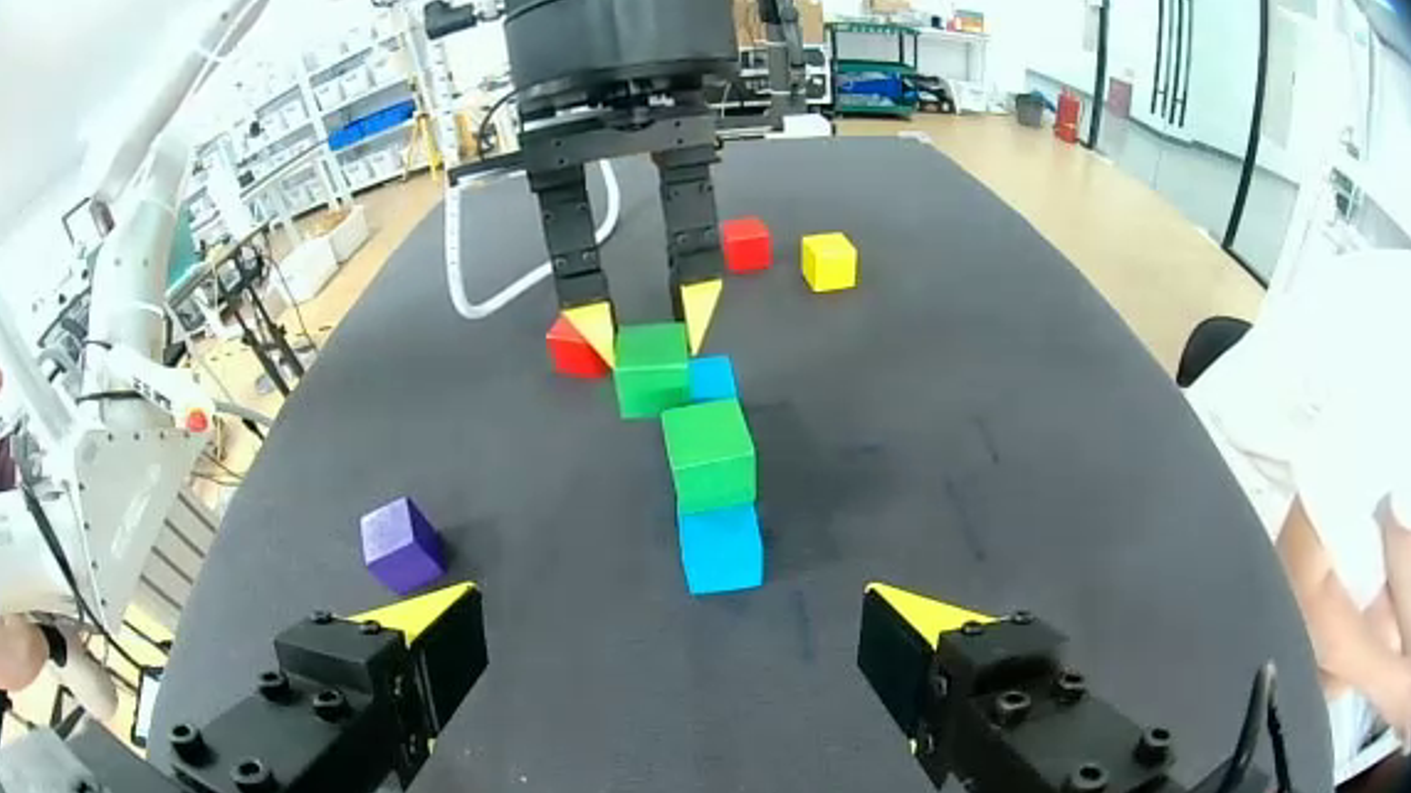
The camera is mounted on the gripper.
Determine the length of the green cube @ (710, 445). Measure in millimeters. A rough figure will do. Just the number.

40

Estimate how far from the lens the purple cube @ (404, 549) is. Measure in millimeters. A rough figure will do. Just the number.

201

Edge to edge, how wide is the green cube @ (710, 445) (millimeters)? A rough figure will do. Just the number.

28

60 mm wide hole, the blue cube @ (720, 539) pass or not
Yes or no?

Yes.

